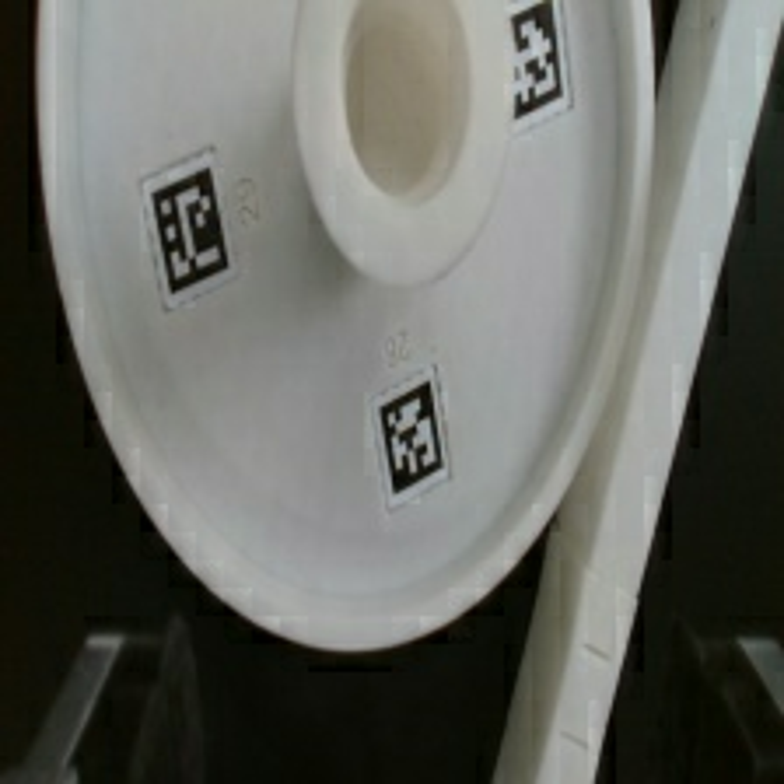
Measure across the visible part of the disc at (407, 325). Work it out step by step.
Actual size ~ 19.0 cm
Edges: (71, 325), (624, 325)
Apparent size = 624 - 71 = 553 px
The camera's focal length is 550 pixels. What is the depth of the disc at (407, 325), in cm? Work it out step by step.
Depth = focal length * actual size / apparent size = 550 * 19.0 / 553 = 18.9 cm
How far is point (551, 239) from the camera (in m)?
0.209
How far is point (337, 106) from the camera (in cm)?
10.4
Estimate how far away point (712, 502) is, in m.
0.233
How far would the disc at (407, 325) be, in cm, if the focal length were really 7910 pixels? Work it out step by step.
Depth = focal length * actual size / apparent size = 7910 * 19.0 / 553 = 271.8 cm
